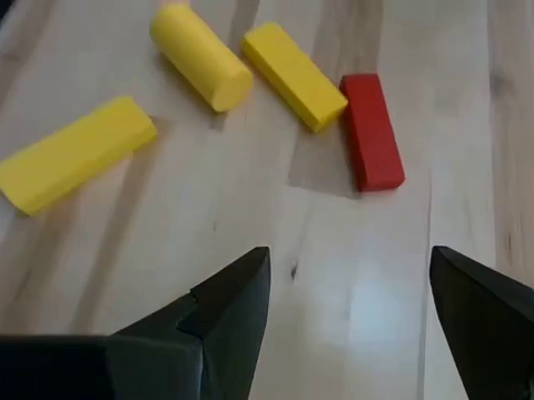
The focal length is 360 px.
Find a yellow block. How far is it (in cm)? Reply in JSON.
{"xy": [50, 167], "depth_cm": 17.5}
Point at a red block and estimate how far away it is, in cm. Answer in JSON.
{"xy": [379, 176], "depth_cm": 20.8}
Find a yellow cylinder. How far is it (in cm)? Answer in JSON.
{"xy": [211, 67], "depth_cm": 19.7}
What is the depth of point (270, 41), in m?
0.225
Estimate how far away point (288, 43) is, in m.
0.227
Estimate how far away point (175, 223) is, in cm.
19.2
